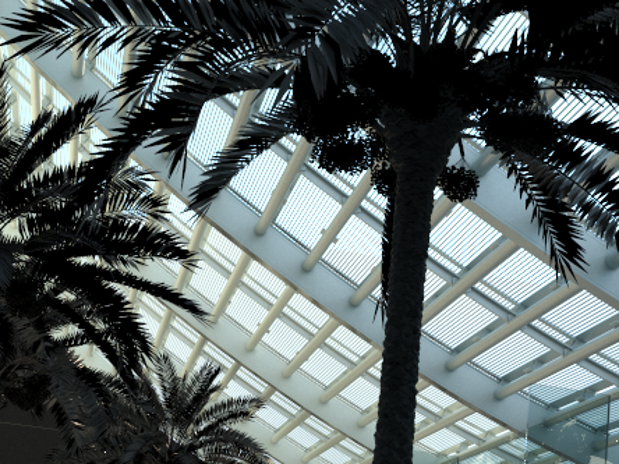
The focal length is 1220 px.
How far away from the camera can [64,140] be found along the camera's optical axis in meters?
13.9

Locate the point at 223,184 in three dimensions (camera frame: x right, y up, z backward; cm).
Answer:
(-68, 36, -991)

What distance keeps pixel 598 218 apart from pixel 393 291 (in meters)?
2.62

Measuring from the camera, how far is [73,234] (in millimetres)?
12163

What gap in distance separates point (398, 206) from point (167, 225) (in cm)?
1544

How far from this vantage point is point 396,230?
7863 millimetres

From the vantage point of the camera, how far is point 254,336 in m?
24.6

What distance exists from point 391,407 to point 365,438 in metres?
18.4

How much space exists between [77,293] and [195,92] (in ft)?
21.4

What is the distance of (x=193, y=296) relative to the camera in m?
25.7

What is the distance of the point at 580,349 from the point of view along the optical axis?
16.7 m

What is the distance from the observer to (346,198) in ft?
56.6

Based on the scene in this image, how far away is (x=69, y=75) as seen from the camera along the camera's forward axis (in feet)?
66.1

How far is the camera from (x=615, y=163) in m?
12.5

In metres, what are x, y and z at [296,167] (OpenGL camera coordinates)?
(-0.18, 0.86, -17.10)

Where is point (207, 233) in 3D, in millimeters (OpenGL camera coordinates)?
(-1885, -57, -22719)

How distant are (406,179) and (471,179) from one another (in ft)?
2.69

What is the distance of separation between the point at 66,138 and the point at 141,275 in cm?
1191
